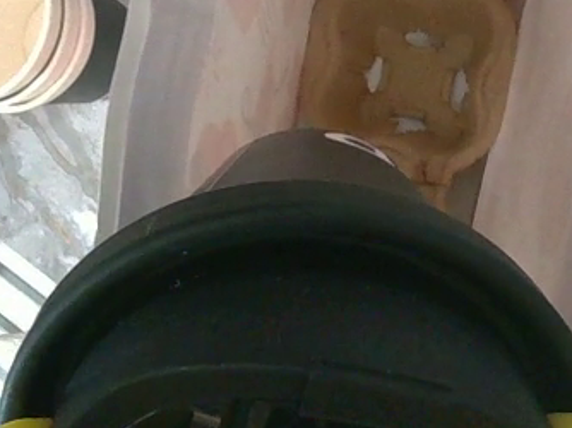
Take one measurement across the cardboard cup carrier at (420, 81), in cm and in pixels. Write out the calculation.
Physical size ≈ 10.8 cm
Edge pixels: (306, 57), (505, 100)
Size in the image = √((505 − 306)² + (100 − 57)²) = 204 px
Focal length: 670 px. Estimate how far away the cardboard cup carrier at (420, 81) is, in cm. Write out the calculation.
Distance = focal length × physical size / size in the image = 670 × 10.8 / 204 = 35.5 cm
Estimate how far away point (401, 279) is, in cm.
8.7
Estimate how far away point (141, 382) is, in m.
0.07
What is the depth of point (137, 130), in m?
0.17
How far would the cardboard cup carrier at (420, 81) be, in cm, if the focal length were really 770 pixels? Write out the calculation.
Distance = focal length × physical size / size in the image = 770 × 10.8 / 204 = 40.8 cm
